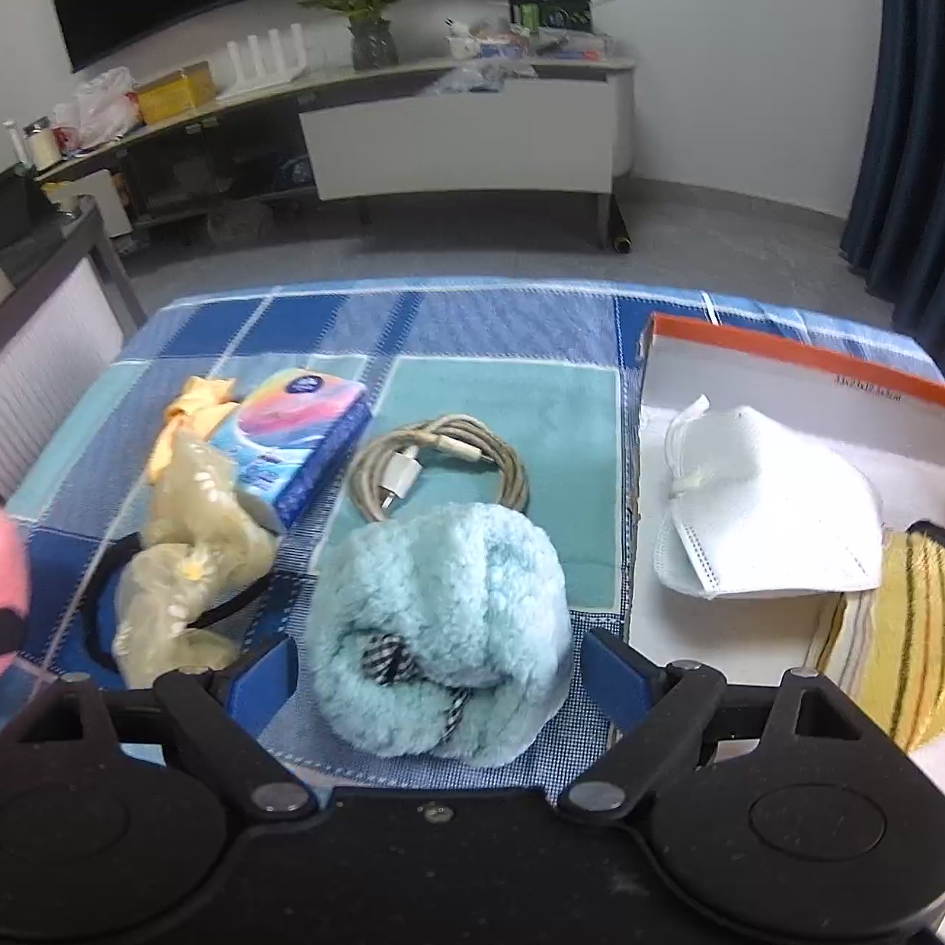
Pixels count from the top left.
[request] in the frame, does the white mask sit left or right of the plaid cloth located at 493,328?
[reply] Right.
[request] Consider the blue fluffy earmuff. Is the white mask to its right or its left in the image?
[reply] Right.
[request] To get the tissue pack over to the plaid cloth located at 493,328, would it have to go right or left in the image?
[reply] Right.
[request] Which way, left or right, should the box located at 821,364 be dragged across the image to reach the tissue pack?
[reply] Left.
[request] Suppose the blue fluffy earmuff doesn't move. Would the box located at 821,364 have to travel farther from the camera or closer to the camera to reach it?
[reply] Closer.
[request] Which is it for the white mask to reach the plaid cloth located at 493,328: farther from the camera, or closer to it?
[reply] Farther.
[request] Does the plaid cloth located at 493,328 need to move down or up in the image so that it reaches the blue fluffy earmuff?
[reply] Down.
